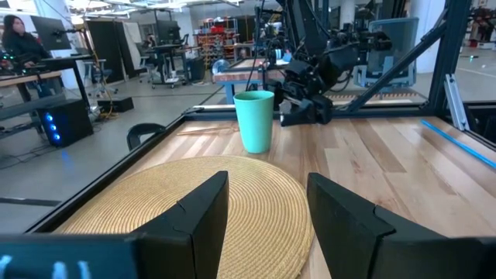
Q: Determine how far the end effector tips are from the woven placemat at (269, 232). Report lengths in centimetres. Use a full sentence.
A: The distance separating the woven placemat at (269, 232) from the fingertips is 23.6 cm.
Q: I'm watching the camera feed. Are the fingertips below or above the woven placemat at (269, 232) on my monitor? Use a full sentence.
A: In the shot, the fingertips are above the woven placemat at (269, 232).
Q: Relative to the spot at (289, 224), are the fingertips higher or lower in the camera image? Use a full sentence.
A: In the camera image, the fingertips appear higher than the spot at (289, 224).
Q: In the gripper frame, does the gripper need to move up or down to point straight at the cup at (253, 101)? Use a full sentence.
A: For pointing at the cup at (253, 101), the required vertical shift in gripper coordinates is down.
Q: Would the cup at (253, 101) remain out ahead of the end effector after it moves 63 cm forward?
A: No.
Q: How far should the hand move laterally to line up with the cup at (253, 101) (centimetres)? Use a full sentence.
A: The sideways correction needed to align the end effector with the cup at (253, 101) is 0.4 cm to the left.
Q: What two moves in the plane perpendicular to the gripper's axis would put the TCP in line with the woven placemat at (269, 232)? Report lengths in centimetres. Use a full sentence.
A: In the tool frame, pointing the fingers straight at the woven placemat at (269, 232) calls for a shift of 1.5 cm to the right and 16.6 cm down.
